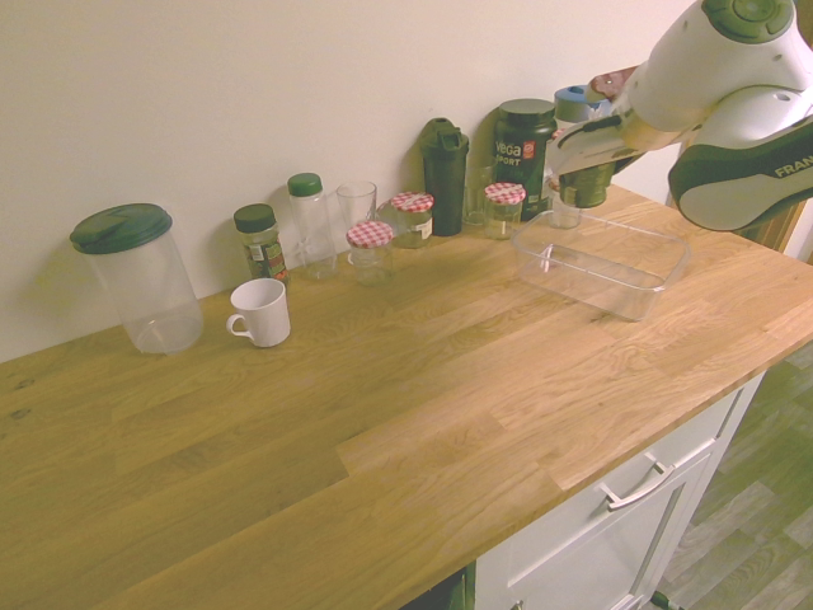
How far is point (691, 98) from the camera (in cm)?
48.3
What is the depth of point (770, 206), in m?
0.433
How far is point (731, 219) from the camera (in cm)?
46.1
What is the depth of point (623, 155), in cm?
65.0
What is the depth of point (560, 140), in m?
0.608
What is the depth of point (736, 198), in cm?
44.2
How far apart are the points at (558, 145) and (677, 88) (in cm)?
15.4
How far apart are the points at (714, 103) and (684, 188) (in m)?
0.100
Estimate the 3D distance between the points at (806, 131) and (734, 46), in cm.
10.5
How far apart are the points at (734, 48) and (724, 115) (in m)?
0.061
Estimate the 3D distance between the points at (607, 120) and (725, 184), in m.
0.177
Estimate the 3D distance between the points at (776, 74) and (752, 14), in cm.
5.9
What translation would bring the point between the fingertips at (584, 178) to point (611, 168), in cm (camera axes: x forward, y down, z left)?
-1.7, -1.1, -3.4
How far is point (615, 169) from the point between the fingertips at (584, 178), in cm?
4.5
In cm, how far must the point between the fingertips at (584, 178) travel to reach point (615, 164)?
4.7
